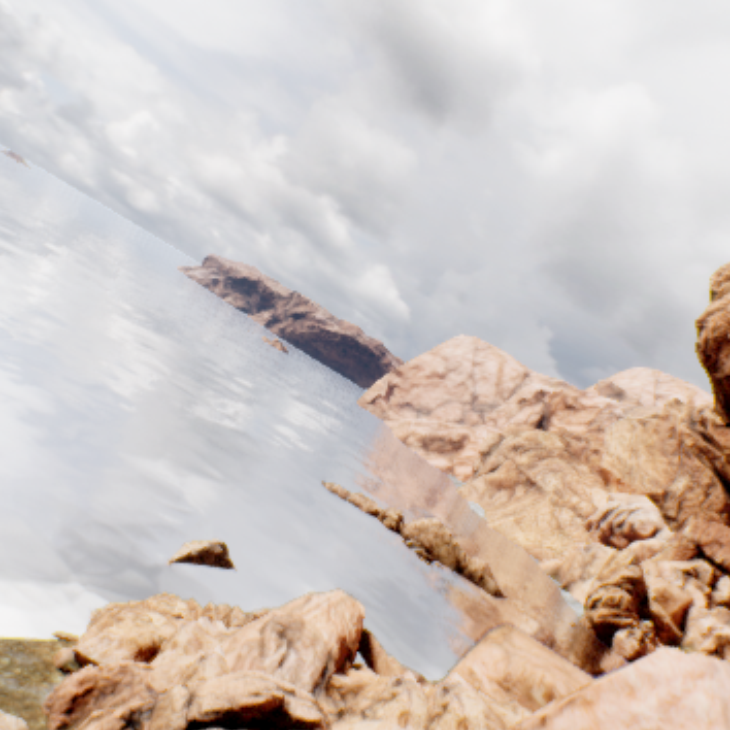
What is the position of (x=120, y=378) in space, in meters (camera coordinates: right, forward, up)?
(-19.40, 51.22, -0.91)

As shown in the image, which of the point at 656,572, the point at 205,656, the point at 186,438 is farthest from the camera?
the point at 656,572

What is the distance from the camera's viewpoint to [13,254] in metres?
73.8

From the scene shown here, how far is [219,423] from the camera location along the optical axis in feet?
185

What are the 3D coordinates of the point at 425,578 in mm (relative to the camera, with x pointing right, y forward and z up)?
(4159, 49791, -15149)

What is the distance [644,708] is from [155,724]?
958 centimetres

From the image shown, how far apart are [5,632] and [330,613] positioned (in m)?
9.42

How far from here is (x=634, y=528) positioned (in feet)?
276

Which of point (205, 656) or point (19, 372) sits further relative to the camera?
point (19, 372)

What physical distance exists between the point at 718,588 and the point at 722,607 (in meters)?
2.34

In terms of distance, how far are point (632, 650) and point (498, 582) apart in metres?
13.0

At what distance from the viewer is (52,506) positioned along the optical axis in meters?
26.9

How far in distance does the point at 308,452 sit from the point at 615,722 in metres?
55.4

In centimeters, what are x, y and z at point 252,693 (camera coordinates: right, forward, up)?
(-230, 1370, -645)

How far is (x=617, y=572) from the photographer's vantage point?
223 ft

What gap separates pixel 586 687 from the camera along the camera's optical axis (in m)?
13.1

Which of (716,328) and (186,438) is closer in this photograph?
(716,328)

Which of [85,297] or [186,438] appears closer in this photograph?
[186,438]

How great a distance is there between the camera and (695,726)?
39.5ft

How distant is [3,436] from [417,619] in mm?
25152

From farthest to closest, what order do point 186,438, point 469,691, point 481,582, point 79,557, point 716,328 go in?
point 481,582
point 186,438
point 716,328
point 79,557
point 469,691

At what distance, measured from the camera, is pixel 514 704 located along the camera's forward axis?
1590cm

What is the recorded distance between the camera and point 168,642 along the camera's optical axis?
18.0 meters
